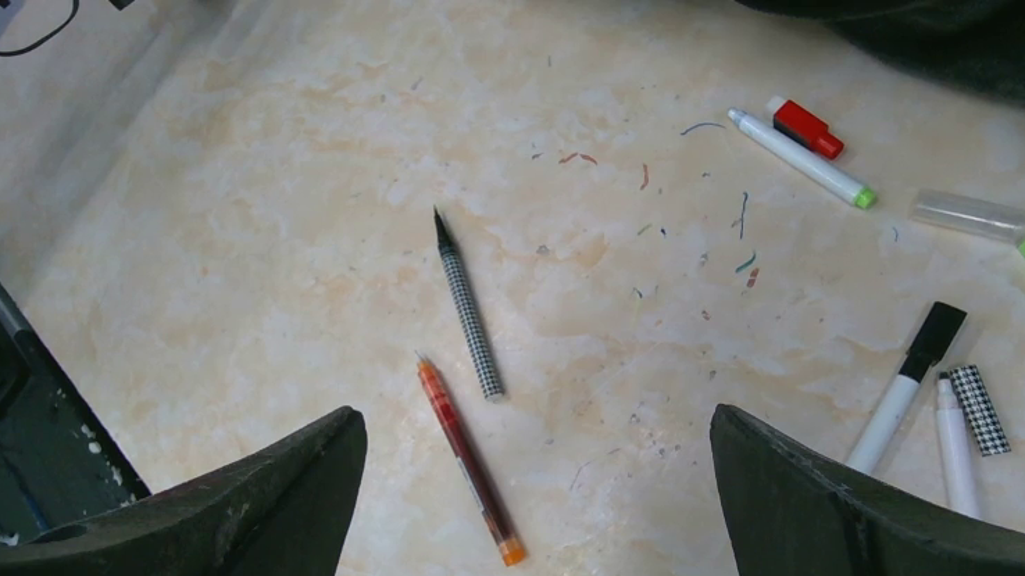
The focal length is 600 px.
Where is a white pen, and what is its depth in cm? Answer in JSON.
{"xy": [768, 138], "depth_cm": 28.7}
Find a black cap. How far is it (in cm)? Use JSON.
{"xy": [945, 319], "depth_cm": 23.9}
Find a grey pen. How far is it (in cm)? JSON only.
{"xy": [453, 267], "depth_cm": 33.1}
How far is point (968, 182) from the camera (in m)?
0.258
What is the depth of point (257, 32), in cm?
45.4
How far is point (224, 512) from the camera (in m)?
0.084
